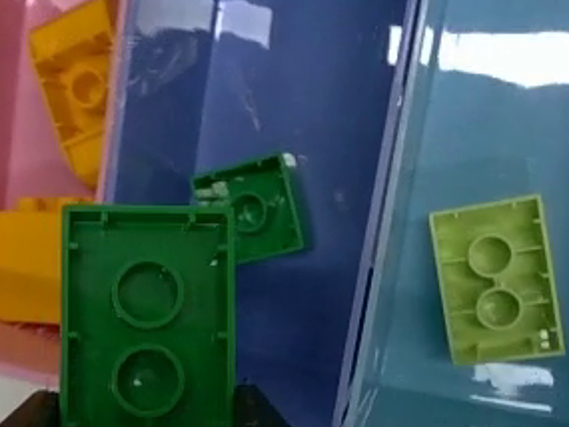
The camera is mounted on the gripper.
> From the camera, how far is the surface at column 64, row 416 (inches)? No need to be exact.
I'd estimate 5 inches.
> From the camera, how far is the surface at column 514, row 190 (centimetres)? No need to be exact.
About 26 centimetres.
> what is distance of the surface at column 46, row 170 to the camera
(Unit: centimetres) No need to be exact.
It's about 29 centimetres away.
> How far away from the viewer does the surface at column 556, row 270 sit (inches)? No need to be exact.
I'd say 10 inches.
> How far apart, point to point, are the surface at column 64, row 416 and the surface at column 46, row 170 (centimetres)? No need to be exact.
Straight line: 18 centimetres.
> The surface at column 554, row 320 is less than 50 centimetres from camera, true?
yes
